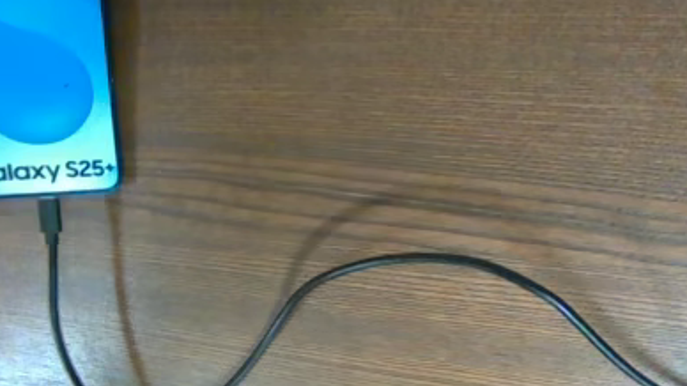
the spot at x=537, y=317 range from camera (cm): 26.9
line length the spot at x=227, y=6 to the spot at x=537, y=317 (cm): 22.2
3D dist the spot at x=673, y=346 to the spot at x=555, y=126 (cm): 11.5
distant one of the spot at x=555, y=126, the spot at x=183, y=22: spot at x=183, y=22
farthest of the spot at x=441, y=71 and the spot at x=29, y=254: spot at x=29, y=254
